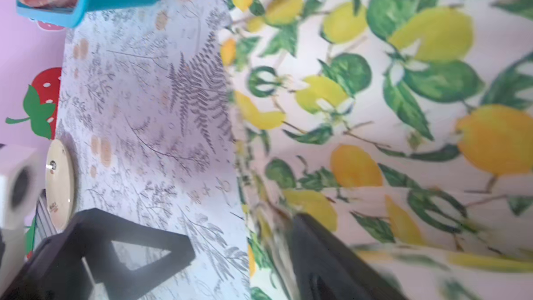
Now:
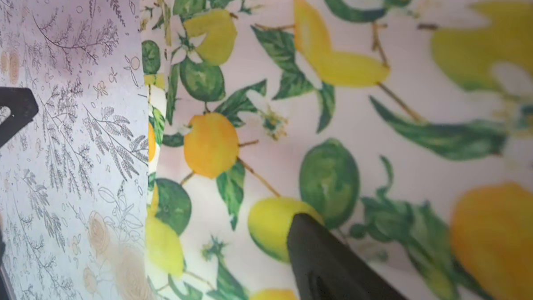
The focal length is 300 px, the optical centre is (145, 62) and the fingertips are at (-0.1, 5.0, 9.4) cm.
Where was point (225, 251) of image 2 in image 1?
out of view
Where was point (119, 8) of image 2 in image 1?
[209, 137]
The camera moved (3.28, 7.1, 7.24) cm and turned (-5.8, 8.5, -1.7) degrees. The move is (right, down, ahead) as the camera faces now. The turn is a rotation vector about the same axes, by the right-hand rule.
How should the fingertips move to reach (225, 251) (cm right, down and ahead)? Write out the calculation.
Match in image 1: out of view, so can't triangulate
Depth by eye ≈ 11.5 cm
Right of the camera ≈ 3.1 cm
Down from the camera ≈ 6.8 cm
Offset = (right, down, depth) - fingertips = (3.1, 6.8, 11.5) - (-0.1, 5.0, 9.4) = (3.2, 1.8, 2.1) cm
Would the fingertips close on that exact spot? no
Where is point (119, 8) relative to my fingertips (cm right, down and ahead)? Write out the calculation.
Match in image 1: (209, 137)
Lens distortion: small, but non-square pixels can throw off triangulation
Depth by eye ≈ 20.4 cm
Right of the camera ≈ -1.8 cm
Down from the camera ≈ -3.5 cm
Offset = (right, down, depth) - fingertips = (-1.8, -3.5, 20.4) - (-0.1, 5.0, 9.4) = (-1.7, -8.5, 11.0) cm
Would the fingertips close on that exact spot? no
